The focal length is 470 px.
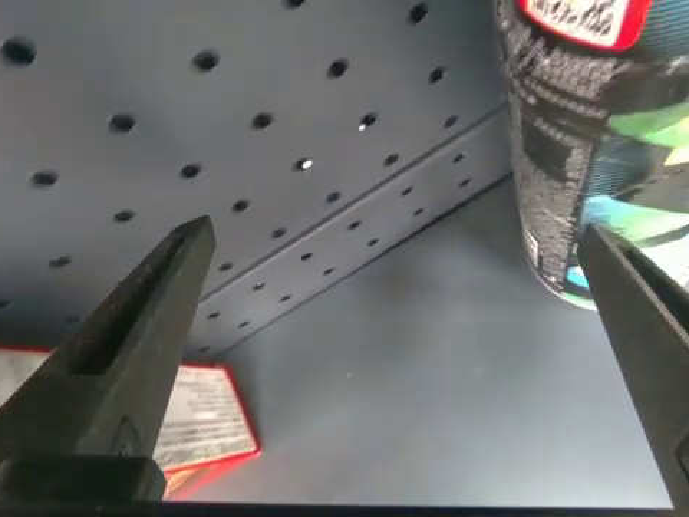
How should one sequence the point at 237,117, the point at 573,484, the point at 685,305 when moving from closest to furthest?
the point at 685,305 < the point at 237,117 < the point at 573,484

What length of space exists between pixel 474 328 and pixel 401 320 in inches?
1.28

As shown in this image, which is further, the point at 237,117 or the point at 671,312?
the point at 237,117

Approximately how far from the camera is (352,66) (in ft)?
0.413

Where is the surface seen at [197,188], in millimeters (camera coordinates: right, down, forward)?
(-43, -20, 139)

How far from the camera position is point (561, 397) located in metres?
0.181

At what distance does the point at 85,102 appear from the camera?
10.3 cm

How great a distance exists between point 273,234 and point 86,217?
64mm

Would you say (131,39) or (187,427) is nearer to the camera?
(131,39)

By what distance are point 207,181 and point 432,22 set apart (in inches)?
3.02

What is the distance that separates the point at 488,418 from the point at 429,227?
8.8 cm

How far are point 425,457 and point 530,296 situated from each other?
8.0 cm

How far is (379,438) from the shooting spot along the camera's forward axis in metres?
0.200

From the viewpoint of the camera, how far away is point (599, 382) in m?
0.178

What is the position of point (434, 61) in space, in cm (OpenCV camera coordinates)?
(2.6, -5.8, 13.7)

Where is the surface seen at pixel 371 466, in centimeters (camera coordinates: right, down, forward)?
(1.1, 8.8, 19.7)

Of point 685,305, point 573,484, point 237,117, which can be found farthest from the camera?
point 573,484

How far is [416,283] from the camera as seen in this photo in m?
0.215

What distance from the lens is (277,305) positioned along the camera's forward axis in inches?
8.76

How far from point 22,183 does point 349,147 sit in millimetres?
90

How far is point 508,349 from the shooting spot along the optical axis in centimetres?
19.3

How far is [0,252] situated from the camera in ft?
0.417

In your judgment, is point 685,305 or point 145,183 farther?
point 145,183
